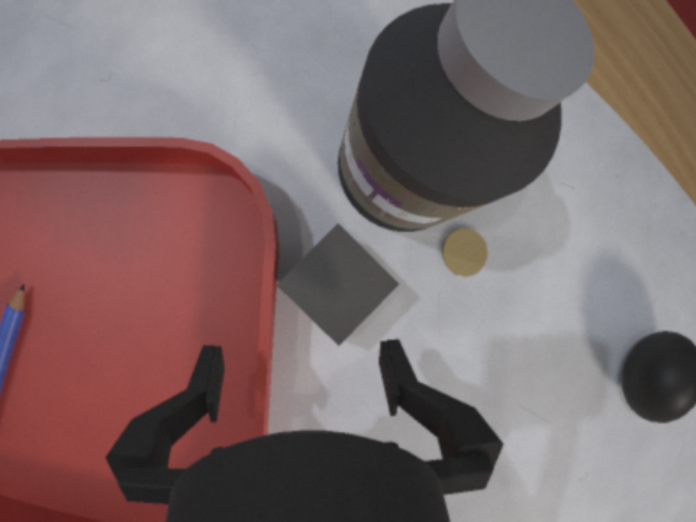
Is the block at x=338, y=284 leftwards compared to the claw? No
aim check on the tray at x=90, y=329, tolerance 2 in No
Lateral offset direction of the coin at x=464, y=253 relative to the TCP: left or right? Right
